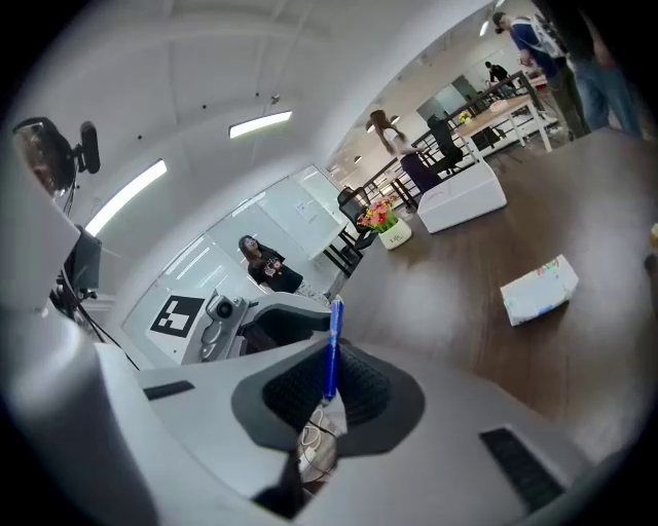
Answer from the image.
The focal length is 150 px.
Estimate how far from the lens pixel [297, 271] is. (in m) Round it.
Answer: 2.9 metres
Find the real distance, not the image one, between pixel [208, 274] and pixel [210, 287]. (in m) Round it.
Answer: 0.2 metres
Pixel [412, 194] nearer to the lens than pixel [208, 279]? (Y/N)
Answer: N
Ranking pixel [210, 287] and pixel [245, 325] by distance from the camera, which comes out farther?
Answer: Pixel [210, 287]
